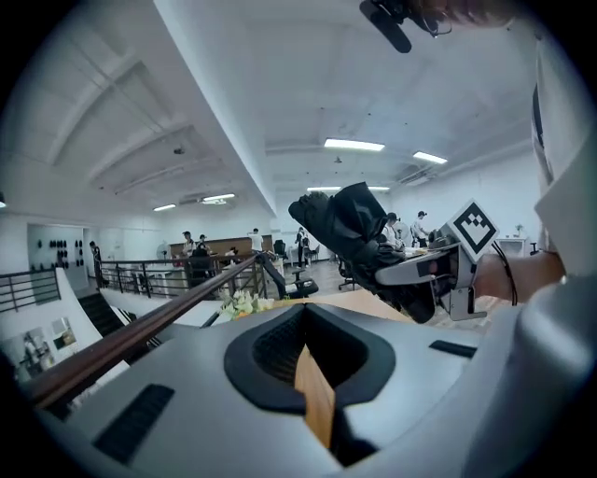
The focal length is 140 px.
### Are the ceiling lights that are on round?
No, the lit ceiling lights are long and rectangular.

### What's the 3D distance the point near (x=350, y=229) to the spot at (x=171, y=218)? [meters]
7.34 m

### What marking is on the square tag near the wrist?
It has a black-and-white blocky pattern, like a printed marker.

### is the spot at (x=404, y=272) behind the point near (x=350, y=229) depth-wise
no

### Of the two, the spot at (x=200, y=145) and the spot at (x=246, y=144), which one is farther back?
The spot at (x=200, y=145), I'd say.

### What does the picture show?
A fisheye view of a large white room with people in the background, a dark railing on the left, and a hand-worn device with a black object in front of it on the right.

### Is the spot at (x=258, y=167) farther from the camera than the spot at (x=376, y=260), or is it the other way around?
the spot at (x=258, y=167)

